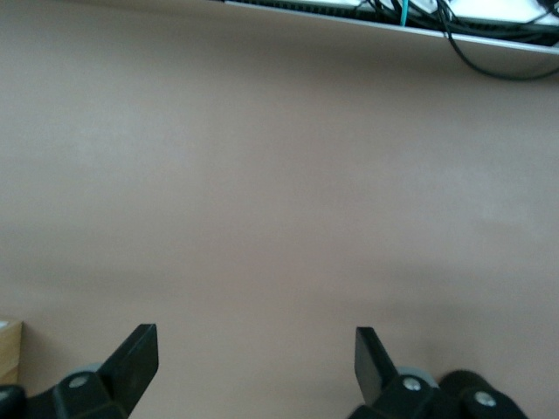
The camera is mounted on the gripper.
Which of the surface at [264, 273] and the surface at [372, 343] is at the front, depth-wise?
That's the surface at [372, 343].
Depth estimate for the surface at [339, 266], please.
Depth: 56.1 cm.
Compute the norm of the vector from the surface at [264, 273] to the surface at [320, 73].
I get 33.7 cm.
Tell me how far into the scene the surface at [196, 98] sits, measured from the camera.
I'd say 53.9 cm.
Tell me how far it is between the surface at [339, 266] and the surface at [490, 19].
About 46.8 cm, straight-line.
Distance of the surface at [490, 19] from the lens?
53.9 cm from the camera.
